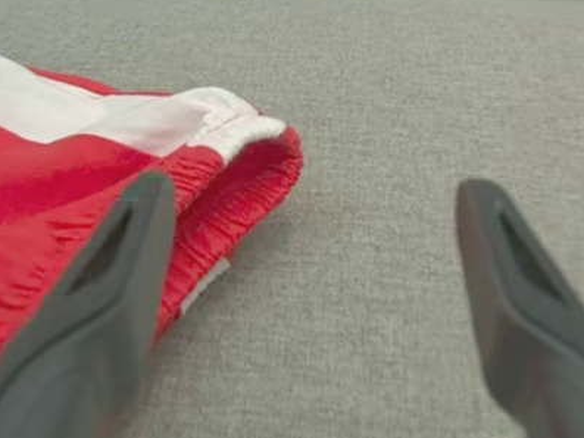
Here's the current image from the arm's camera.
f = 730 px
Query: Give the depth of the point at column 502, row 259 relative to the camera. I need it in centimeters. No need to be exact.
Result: 9
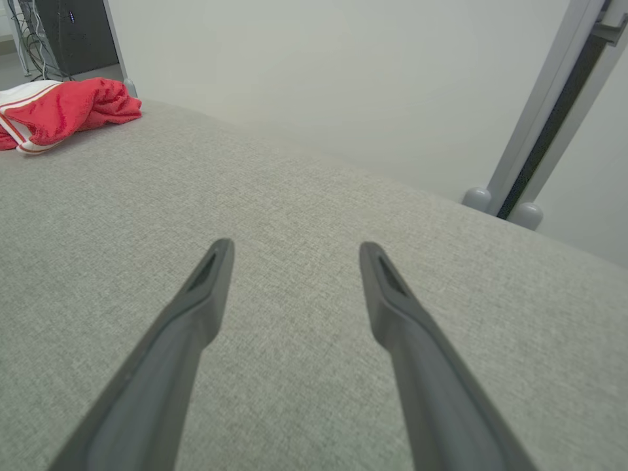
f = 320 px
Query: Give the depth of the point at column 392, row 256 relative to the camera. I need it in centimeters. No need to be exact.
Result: 21
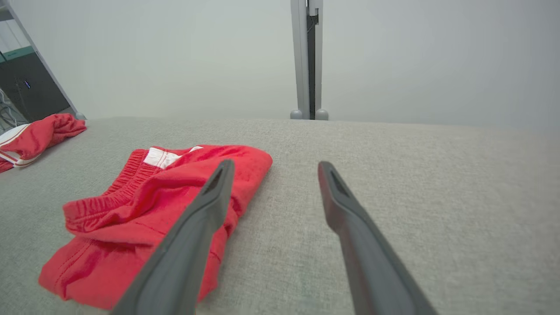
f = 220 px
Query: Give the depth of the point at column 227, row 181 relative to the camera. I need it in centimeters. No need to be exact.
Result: 9
